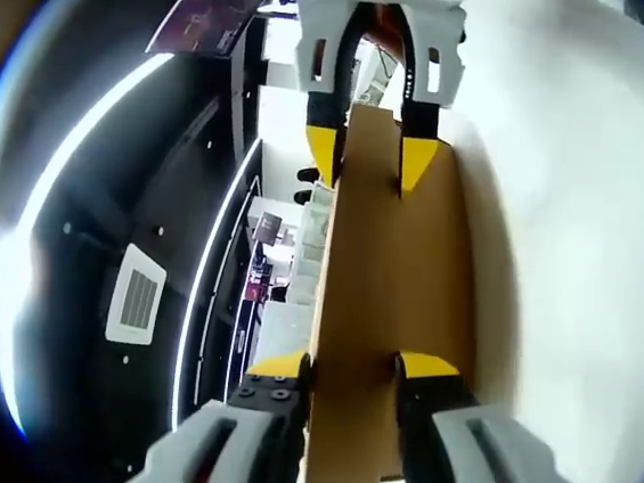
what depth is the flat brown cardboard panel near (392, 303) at 5.1 in
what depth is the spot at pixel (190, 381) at 147.2 in
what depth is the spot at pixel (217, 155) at 148.2 in
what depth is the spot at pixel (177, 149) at 100.1 in
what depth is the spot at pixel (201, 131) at 118.1 in
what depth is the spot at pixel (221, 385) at 188.8 in
